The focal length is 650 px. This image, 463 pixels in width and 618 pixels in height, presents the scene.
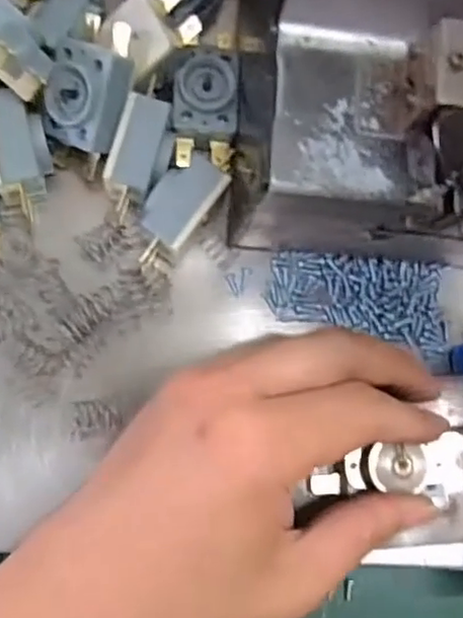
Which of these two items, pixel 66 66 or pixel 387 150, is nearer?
pixel 387 150

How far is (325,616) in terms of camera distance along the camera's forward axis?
0.281 meters

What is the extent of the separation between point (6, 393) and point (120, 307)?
55 mm

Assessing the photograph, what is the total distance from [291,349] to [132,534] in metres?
0.076

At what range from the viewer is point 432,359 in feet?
0.918

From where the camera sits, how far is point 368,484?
0.230 metres

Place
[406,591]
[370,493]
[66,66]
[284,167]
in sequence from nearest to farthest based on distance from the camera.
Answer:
[284,167] → [370,493] → [66,66] → [406,591]

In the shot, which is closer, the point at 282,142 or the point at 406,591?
the point at 282,142

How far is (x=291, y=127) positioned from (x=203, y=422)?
94 mm

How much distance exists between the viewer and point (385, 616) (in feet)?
0.936

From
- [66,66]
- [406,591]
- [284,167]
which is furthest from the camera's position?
[406,591]

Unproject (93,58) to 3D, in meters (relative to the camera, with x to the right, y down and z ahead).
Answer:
(-0.050, -0.091, 0.243)

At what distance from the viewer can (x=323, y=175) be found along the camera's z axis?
0.662ft

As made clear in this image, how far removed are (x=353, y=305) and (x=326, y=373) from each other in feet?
0.251

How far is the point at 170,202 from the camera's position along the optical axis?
250mm

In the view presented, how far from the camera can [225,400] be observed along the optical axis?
195 millimetres

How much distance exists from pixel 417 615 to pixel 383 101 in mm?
220

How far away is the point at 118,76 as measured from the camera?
0.246 m

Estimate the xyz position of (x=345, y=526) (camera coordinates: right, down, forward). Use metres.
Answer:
(0.039, 0.073, 0.217)

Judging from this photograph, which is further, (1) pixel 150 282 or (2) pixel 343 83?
(1) pixel 150 282

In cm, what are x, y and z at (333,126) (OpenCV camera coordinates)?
(3.2, -5.6, 20.5)

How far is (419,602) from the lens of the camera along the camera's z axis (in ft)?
0.943
